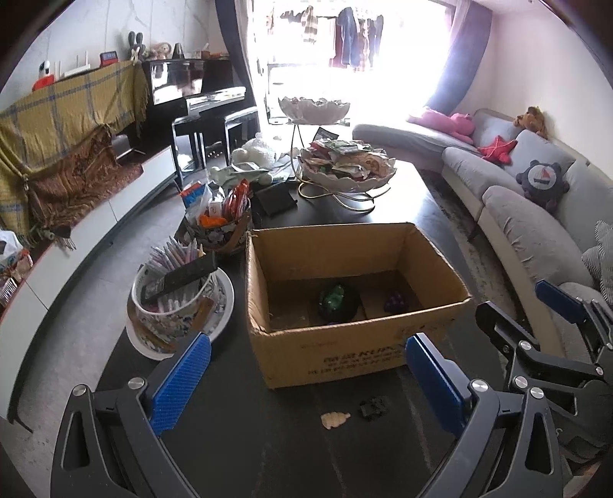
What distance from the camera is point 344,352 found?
225 mm

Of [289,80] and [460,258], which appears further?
[289,80]

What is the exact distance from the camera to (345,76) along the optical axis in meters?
2.58

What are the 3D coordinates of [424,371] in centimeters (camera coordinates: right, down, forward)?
(5.1, 4.6, 8.7)

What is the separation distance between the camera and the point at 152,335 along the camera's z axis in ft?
1.05

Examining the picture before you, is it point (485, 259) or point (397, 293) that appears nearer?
point (397, 293)

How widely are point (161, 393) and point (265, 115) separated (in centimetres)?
308.0

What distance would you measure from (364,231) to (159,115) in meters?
1.73

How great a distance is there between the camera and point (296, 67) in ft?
9.08

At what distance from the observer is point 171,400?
0.07 meters

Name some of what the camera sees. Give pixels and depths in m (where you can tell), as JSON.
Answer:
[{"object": "dark table", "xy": [383, 211], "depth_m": 0.624}, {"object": "grey sofa", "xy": [536, 215]}, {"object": "plate", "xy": [225, 305], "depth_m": 0.375}, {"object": "open cardboard box", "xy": [356, 349], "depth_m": 0.225}, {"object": "black wallet", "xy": [276, 199], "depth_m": 0.611}]

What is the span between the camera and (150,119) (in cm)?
116.7

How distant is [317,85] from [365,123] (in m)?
2.15

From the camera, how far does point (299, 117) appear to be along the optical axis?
0.51 metres

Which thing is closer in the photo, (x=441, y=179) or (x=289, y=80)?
(x=441, y=179)

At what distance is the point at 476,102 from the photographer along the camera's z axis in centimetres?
158.8

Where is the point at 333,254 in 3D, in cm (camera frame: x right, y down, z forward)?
(3.5, -1.6, 31.6)

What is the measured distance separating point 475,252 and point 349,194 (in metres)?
0.98
